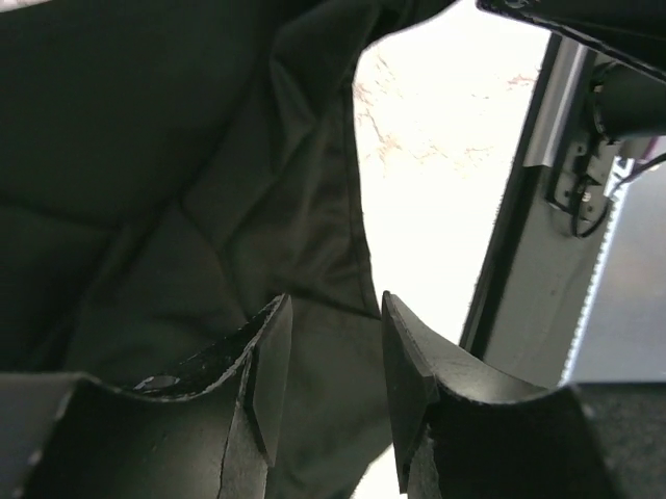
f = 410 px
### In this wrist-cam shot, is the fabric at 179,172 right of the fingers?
no

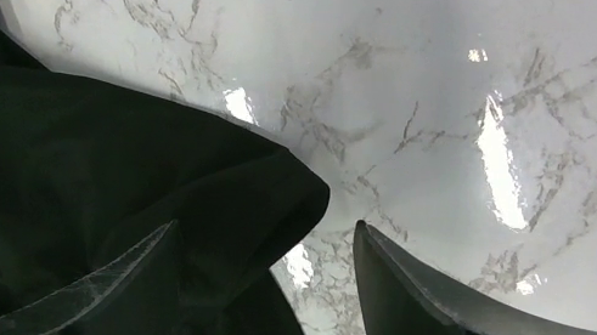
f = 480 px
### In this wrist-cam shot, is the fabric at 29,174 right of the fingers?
no

